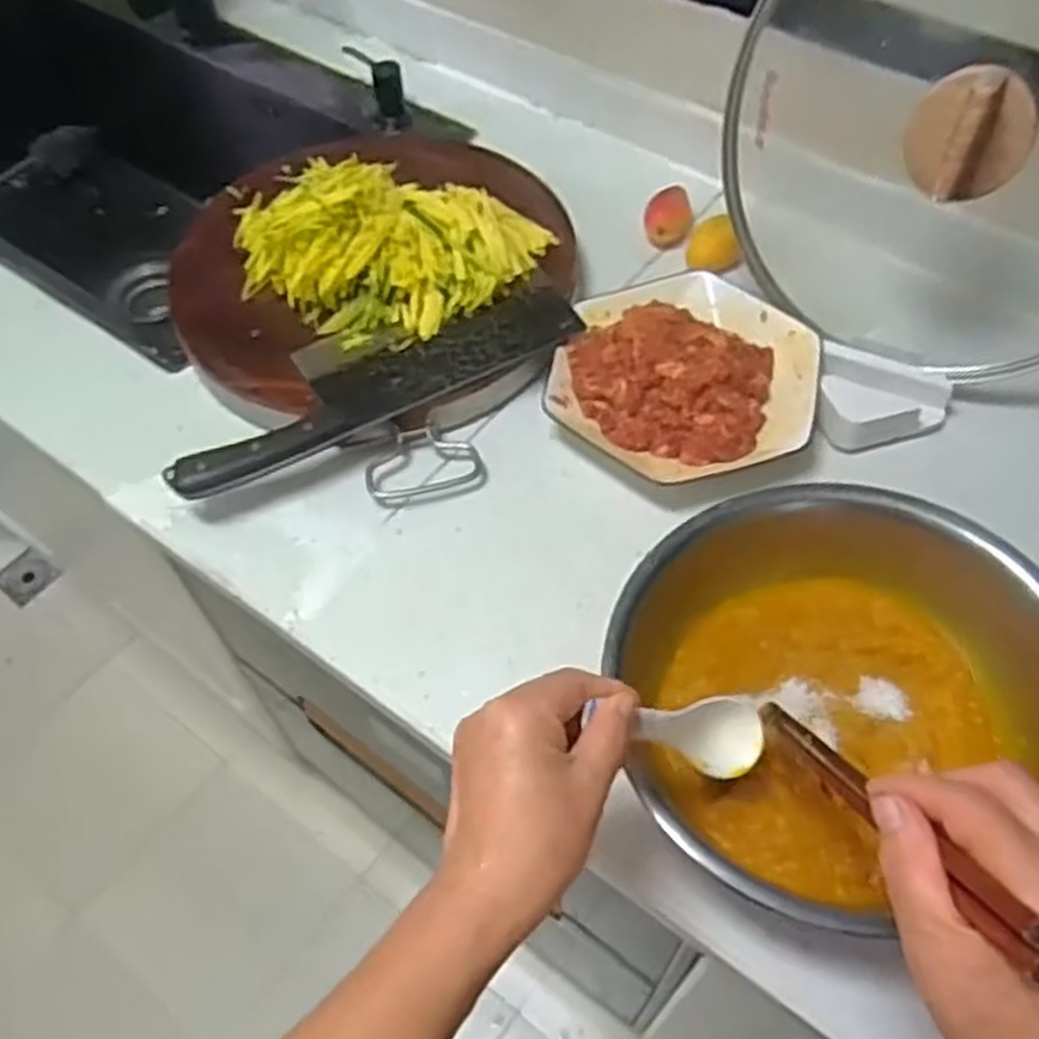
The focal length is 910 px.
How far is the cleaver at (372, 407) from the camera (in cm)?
67.8
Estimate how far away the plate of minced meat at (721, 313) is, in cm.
67.4
